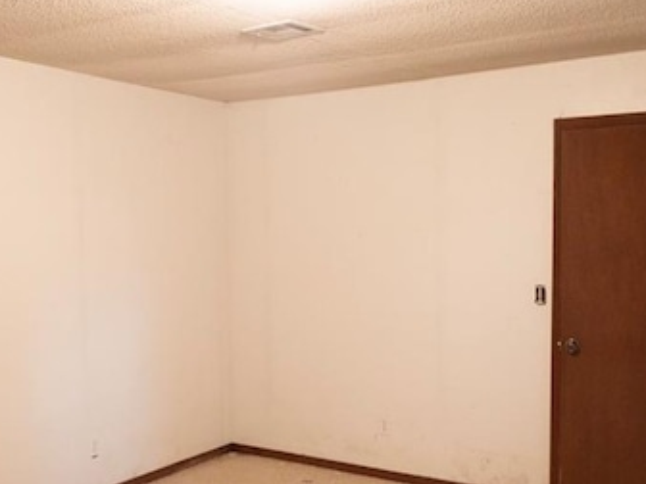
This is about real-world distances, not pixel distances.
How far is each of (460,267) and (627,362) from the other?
1014 millimetres

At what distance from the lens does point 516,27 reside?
3.59 metres

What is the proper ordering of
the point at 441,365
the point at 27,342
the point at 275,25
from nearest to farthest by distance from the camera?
the point at 275,25
the point at 27,342
the point at 441,365

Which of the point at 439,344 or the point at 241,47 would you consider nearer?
the point at 241,47

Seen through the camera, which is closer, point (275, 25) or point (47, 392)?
point (275, 25)

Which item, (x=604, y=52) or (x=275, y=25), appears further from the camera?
(x=604, y=52)

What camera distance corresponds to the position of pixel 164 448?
196 inches

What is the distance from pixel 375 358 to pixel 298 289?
2.29 ft

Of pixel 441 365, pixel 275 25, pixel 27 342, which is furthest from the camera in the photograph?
pixel 441 365

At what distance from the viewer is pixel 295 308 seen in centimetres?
533

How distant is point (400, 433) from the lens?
4.92 metres

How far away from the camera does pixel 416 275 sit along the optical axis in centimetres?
486

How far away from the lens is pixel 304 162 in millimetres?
5254

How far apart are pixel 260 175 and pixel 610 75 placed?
224 centimetres

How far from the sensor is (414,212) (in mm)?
4856

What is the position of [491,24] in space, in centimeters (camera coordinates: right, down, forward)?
(70, -91, 351)

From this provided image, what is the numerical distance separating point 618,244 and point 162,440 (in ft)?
9.44

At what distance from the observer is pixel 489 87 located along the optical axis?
459 cm

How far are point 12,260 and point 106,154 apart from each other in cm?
90

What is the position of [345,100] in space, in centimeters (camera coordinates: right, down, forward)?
(13, -87, 508)

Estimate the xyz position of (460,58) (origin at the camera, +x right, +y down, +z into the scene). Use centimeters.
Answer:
(69, -93, 422)

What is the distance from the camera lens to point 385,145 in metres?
4.94

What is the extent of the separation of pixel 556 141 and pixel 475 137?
448 mm
